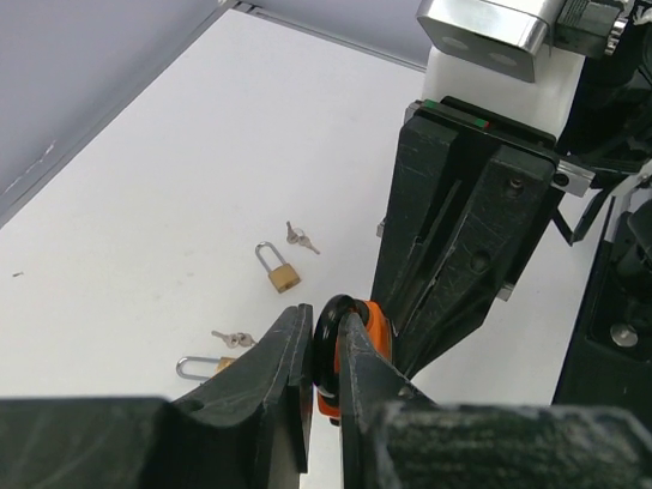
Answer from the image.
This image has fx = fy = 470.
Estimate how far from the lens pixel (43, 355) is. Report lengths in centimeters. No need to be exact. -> 53 cm
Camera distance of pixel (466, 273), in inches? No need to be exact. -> 8 in
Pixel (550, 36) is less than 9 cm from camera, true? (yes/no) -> no
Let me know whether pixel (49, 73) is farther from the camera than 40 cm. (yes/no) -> yes
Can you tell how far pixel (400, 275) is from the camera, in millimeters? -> 205 mm
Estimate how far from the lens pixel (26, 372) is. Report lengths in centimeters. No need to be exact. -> 52 cm
